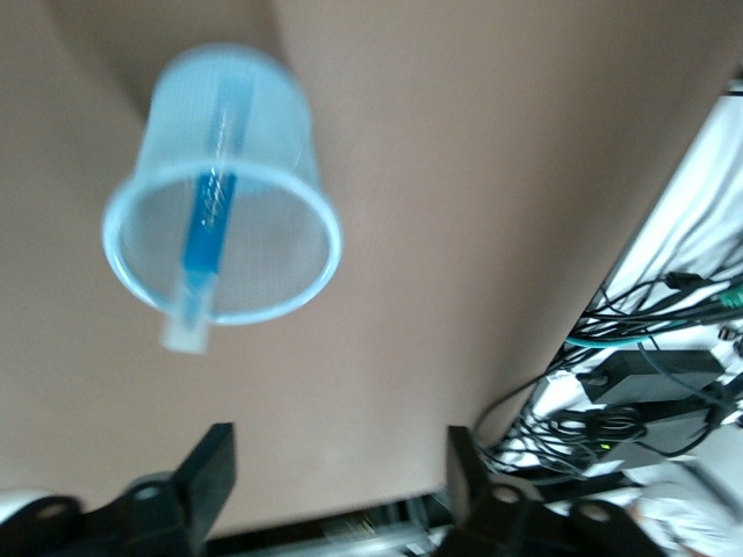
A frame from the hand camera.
To line the gripper up with the blue marker near (x=209, y=214) in its own frame, it must move 8.4 cm up.
The along-axis distance from the fingertips to the blue marker near (x=209, y=214) works out to 3.3 cm.
The fingertips would draw even with the pale blue cup near (x=238, y=93) after a forward move of 3.3 cm.
